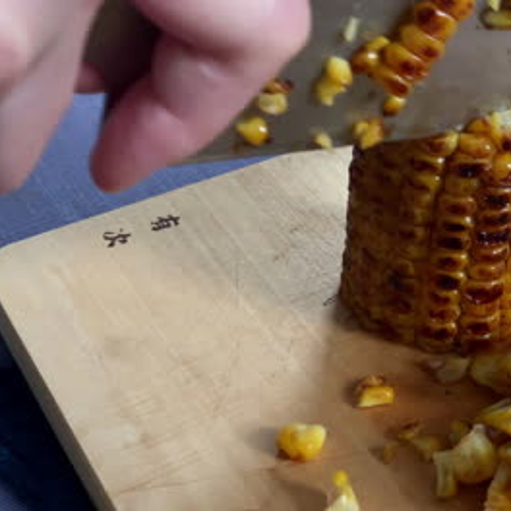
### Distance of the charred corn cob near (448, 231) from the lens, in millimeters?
I'd estimate 372mm.

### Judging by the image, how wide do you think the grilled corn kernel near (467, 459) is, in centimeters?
Approximately 1.0cm.

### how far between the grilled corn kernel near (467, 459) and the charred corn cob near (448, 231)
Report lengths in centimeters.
Around 5.5cm, point to point.

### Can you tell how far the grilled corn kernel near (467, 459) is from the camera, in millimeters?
Roughly 357mm.

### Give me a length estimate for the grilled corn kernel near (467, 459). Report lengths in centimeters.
Approximately 1.5cm.

